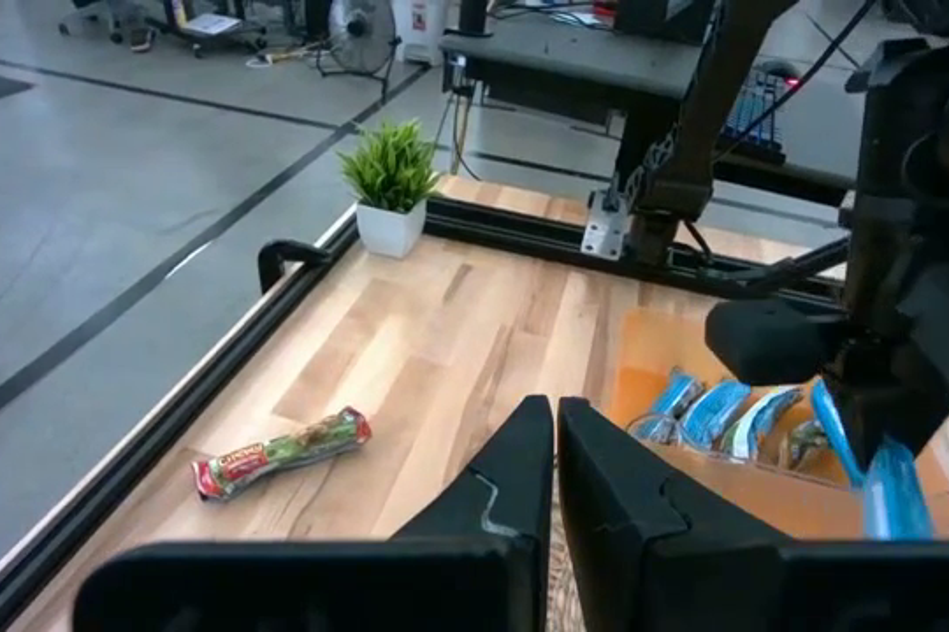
> How much is the width of the small potted plant?
~0.093 m
> Give me a length estimate for the small potted plant.
~0.152 m
